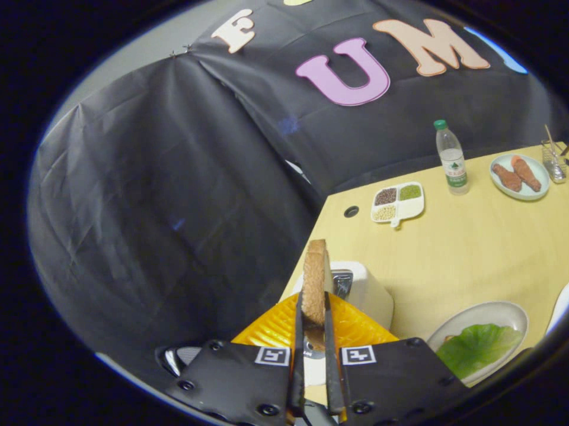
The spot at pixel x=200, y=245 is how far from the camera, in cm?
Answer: Approx. 67.5 centimetres
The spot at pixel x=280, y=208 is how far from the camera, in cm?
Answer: Approx. 88.0 centimetres
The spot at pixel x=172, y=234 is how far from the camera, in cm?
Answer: Approx. 62.1 centimetres
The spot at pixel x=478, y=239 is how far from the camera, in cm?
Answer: Approx. 25.0 centimetres
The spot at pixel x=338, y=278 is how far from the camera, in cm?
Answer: Approx. 23.5 centimetres
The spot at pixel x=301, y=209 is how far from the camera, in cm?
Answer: Approx. 93.5 centimetres
